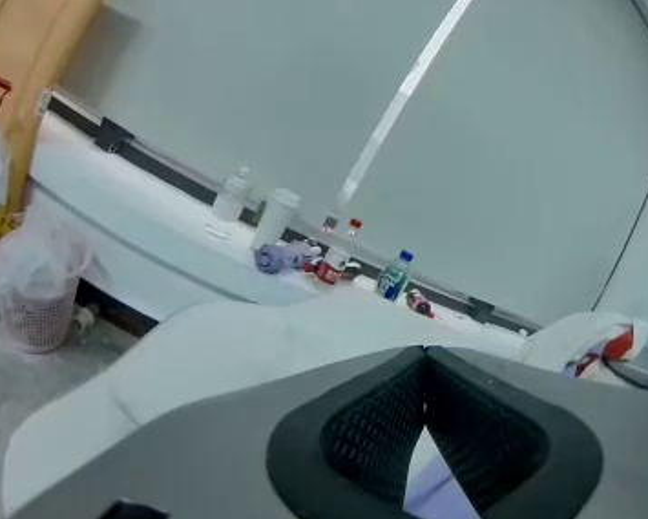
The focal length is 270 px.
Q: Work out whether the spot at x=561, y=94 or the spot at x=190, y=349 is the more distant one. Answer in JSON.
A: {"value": "spot at x=561, y=94"}
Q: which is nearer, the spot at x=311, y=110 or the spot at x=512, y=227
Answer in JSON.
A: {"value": "spot at x=311, y=110"}
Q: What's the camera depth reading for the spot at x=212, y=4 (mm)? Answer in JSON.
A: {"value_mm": 721}
